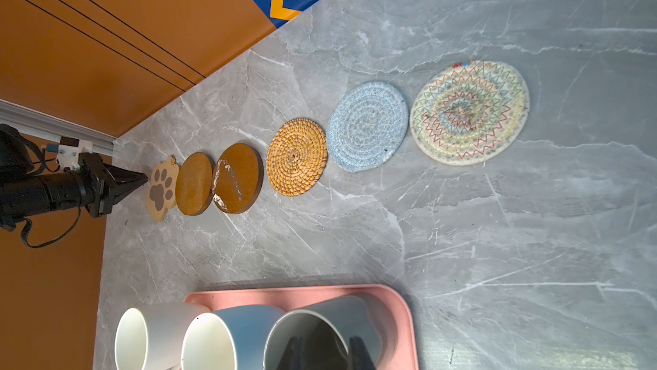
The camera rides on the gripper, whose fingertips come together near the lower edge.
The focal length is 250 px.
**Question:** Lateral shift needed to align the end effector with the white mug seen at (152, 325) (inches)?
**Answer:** left: 8.4 inches

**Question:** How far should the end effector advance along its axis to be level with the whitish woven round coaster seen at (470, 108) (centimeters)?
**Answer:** 20.5 centimeters

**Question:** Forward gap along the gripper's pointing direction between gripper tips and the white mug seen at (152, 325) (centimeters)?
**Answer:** 15.4 centimeters

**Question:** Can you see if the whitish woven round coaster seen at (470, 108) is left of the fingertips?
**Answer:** nope

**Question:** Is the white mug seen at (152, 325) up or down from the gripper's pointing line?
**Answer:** down

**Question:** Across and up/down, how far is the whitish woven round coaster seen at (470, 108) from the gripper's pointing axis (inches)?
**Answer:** right: 5.8 inches and up: 2.2 inches

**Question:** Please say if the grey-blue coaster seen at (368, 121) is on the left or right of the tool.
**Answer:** right

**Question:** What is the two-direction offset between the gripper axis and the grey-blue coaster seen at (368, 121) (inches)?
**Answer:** right: 2.1 inches and up: 1.4 inches

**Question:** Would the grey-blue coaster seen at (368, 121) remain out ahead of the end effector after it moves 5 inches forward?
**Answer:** yep

